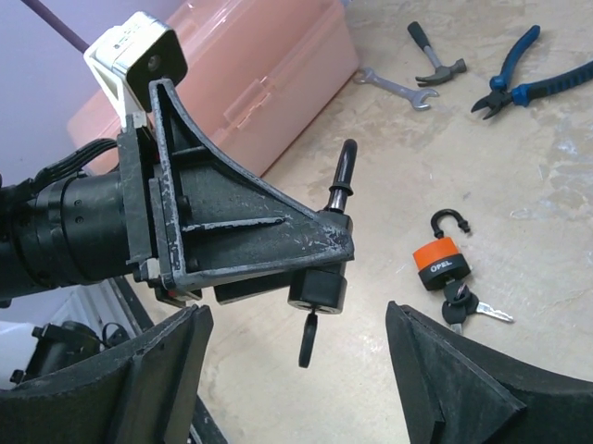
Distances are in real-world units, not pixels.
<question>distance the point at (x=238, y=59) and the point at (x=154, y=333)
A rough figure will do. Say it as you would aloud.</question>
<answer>Fifty centimetres</answer>
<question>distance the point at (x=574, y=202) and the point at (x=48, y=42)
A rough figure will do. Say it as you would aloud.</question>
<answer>Seventy centimetres</answer>
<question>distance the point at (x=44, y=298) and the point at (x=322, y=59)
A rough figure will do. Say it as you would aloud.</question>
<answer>Sixty-four centimetres</answer>
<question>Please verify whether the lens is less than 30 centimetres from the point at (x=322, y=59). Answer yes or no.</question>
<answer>No</answer>
